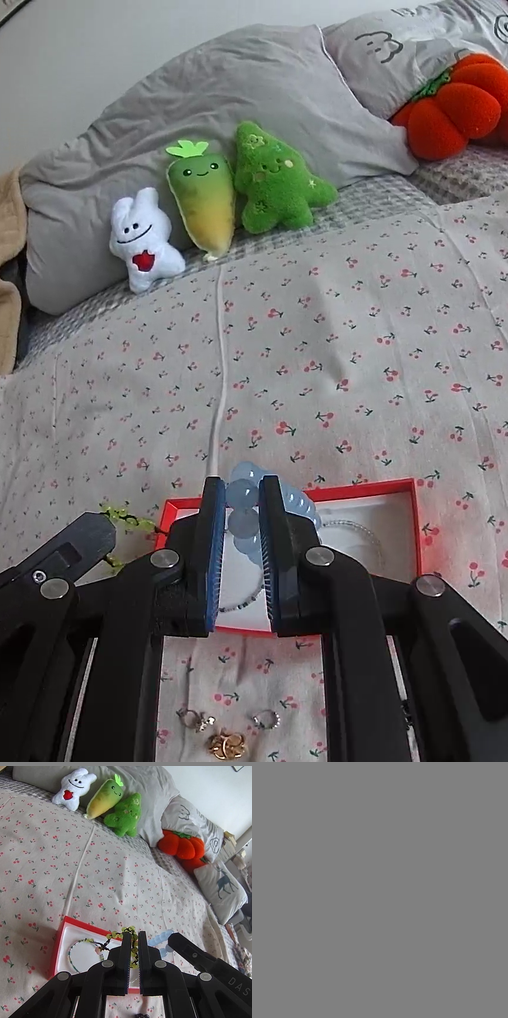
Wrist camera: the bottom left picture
The image puts the point at x=188, y=950 at a depth of 12.5 centimetres.
The image puts the point at x=79, y=895 at a depth of 28.9 centimetres.
The image puts the point at x=35, y=988 at a depth of 13.6 centimetres.
The image puts the point at x=40, y=797 at a depth of 39.3 centimetres.
The image puts the point at x=184, y=926 at a depth of 48.1 centimetres.
The image puts the point at x=221, y=967 at a depth of 8.0 centimetres.
The range from the camera to the point at x=150, y=779 is 56.1 centimetres.
From the point at x=79, y=895 to the point at x=221, y=967 it is 27.5 centimetres.
